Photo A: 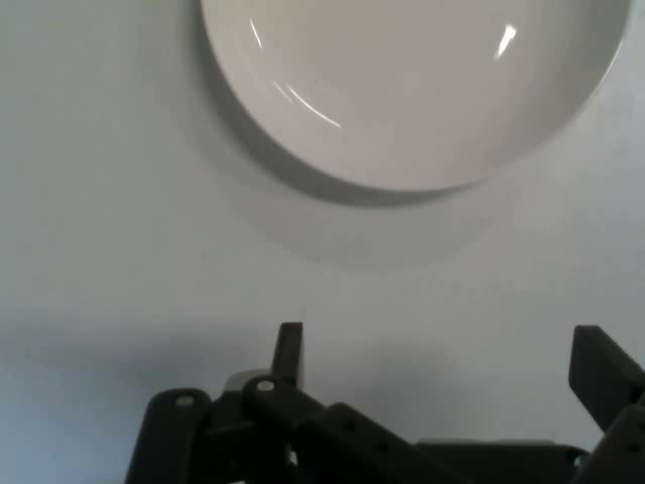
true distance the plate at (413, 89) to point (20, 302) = 22 cm.
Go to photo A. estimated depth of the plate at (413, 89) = 28 cm.
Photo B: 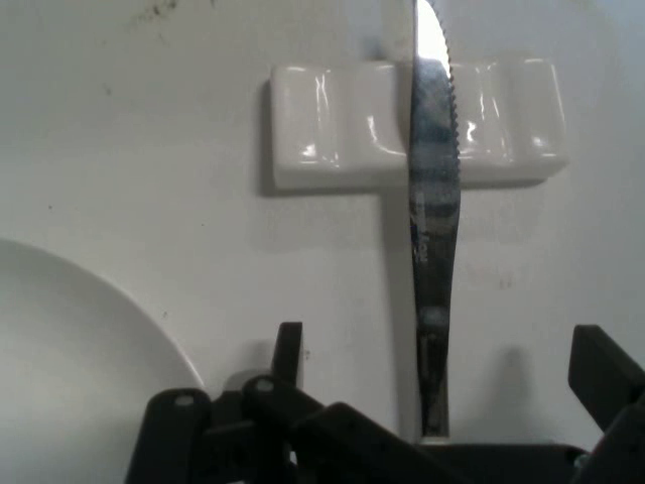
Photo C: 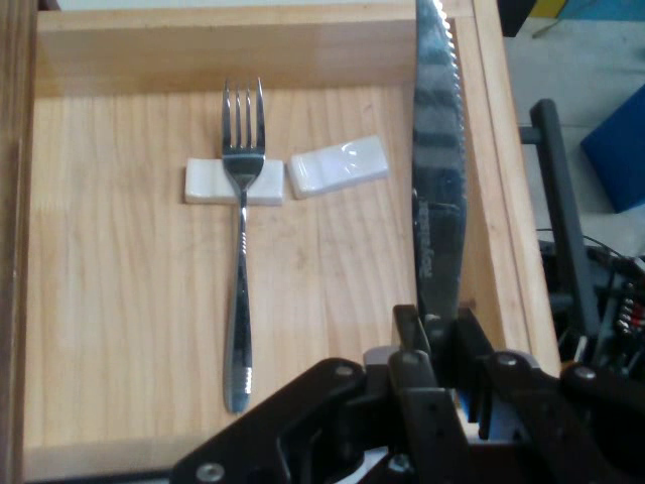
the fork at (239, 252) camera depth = 46 cm.
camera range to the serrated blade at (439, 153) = 17 cm.
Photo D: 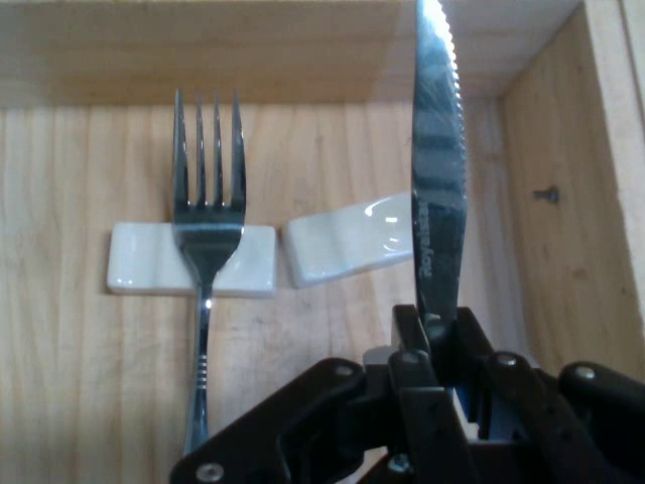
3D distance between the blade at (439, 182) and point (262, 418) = 8 cm.
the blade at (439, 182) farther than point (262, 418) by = 5 cm.
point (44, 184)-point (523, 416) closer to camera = Point (523, 416).
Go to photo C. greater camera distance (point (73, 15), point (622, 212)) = Point (622, 212).
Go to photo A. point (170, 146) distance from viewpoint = 30 cm.
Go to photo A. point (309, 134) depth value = 28 cm.
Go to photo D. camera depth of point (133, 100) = 31 cm.
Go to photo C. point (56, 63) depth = 46 cm.
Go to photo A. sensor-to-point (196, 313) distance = 30 cm.
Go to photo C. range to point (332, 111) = 51 cm.
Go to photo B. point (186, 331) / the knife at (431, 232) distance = 9 cm.
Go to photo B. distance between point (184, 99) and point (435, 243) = 10 cm.
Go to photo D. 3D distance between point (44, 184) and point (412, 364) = 23 cm.
